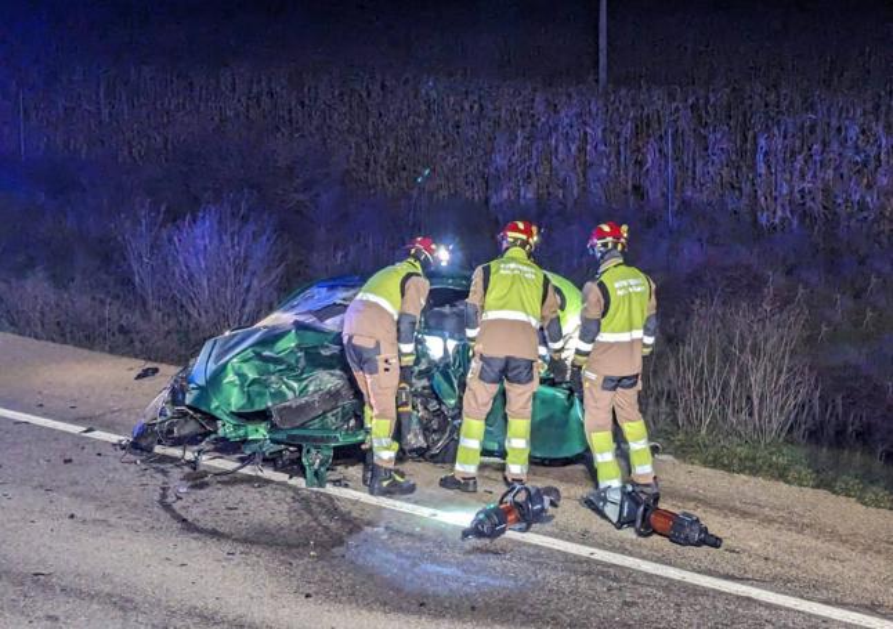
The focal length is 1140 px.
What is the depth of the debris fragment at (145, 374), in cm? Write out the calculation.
Edge pixels: (134, 376), (159, 369)
Physical span ≈ 24.6 cm
Span in the image = √((159 - 134)² + (376 - 369)²) = 26 px
Depth = focal length × physical span / span in the image = 1140 × 24.6 / 26 = 1078.6 cm
